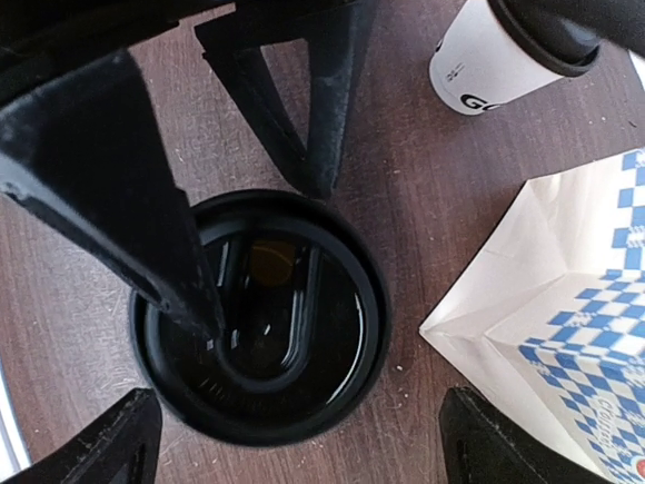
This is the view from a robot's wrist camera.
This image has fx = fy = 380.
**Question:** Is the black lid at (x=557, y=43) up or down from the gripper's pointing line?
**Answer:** up

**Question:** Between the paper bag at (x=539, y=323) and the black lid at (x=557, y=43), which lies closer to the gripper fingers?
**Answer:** the paper bag

